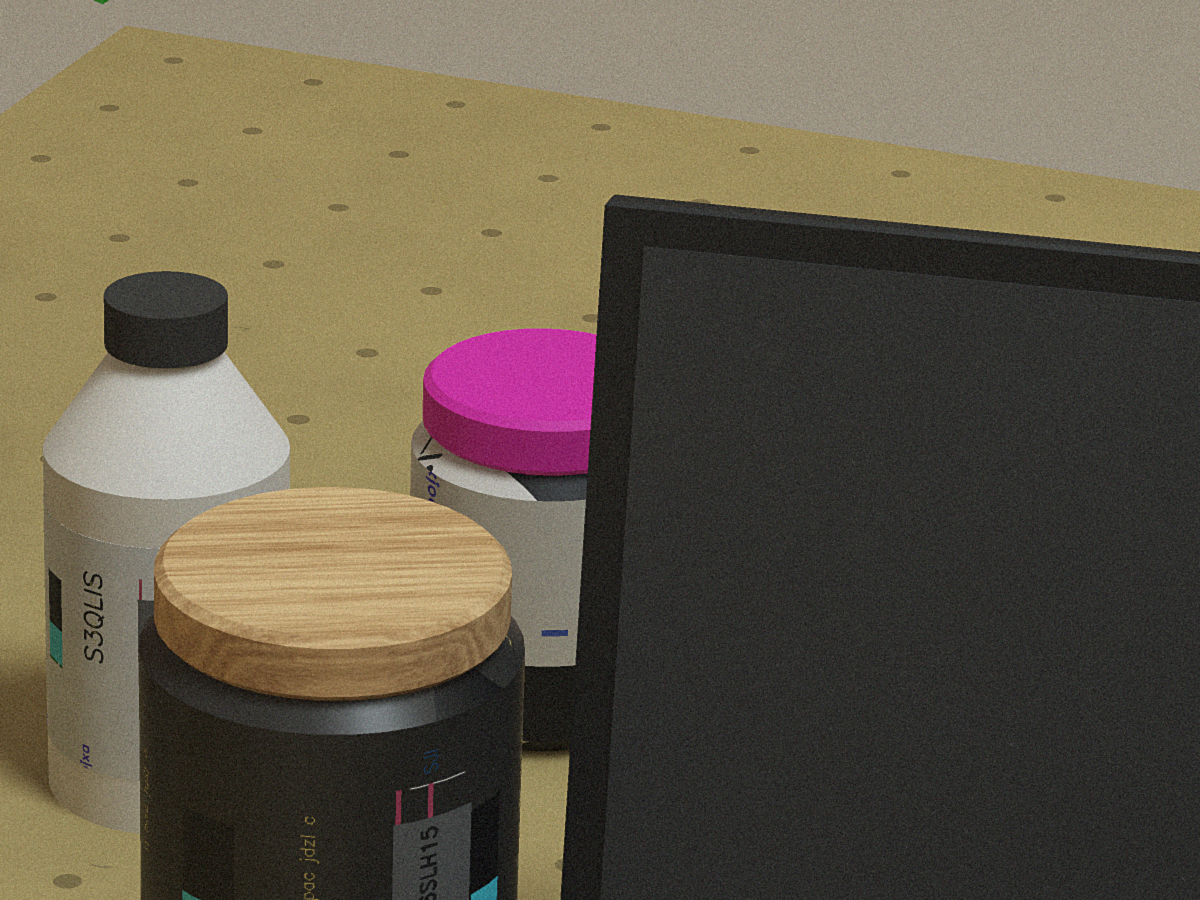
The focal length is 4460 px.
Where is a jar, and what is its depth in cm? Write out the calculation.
Position in the image: (330, 704)
Opposite edges: (139, 693), (523, 693)
Span in the image = 523 - 139 = 384 px
Physical span: about 8.1 cm
Distance = focal length * physical span / span in the image = 4460 * 8.1 / 384 = 94.1 cm
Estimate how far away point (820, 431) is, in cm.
94.7
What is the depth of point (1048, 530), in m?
0.944
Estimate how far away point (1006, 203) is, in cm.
152.6
